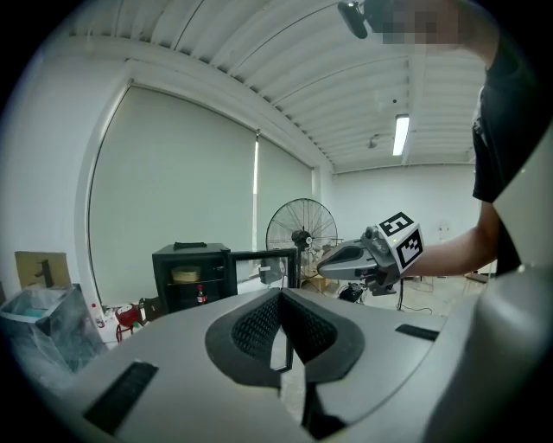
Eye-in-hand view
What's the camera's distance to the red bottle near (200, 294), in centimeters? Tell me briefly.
The red bottle near (200, 294) is at a depth of 64.6cm.
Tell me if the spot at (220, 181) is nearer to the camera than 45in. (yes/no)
no
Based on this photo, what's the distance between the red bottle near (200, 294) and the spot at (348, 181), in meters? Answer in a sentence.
The actual distance between the red bottle near (200, 294) and the spot at (348, 181) is close to 4.252m.
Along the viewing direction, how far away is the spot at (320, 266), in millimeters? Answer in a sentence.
Looking through the camera, the spot at (320, 266) is about 233mm away.
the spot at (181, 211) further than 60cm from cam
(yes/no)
yes
